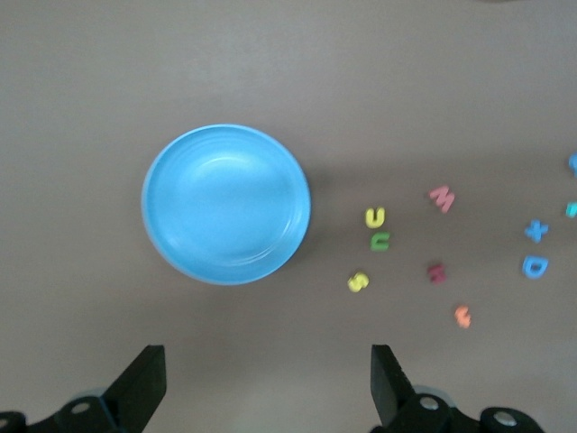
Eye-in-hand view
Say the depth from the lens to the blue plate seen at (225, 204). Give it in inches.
~17.2 in
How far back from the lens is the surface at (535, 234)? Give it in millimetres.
~489 mm
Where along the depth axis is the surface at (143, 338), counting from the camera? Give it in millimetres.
~484 mm
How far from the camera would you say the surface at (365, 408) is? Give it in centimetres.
~55.1 cm
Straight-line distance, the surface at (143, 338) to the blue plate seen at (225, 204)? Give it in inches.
~9.0 in
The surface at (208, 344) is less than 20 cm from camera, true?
no
